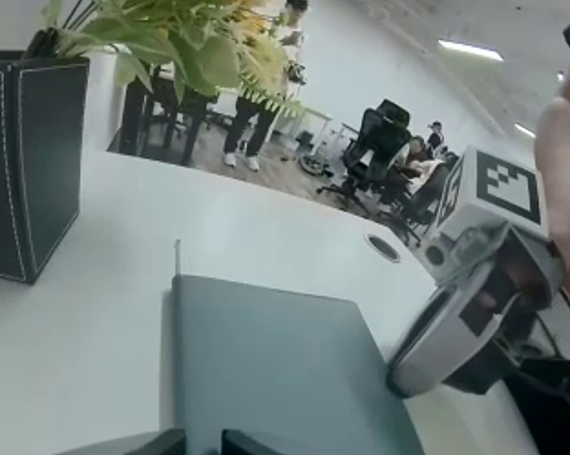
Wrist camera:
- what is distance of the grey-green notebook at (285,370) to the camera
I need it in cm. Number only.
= 14.6
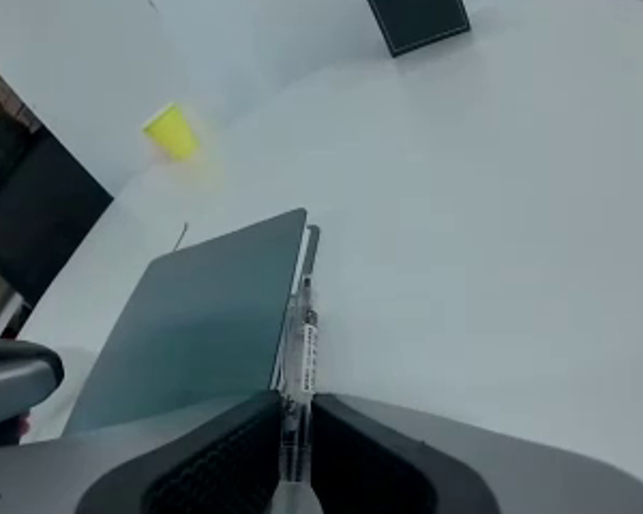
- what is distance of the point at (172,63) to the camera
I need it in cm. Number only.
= 41.4
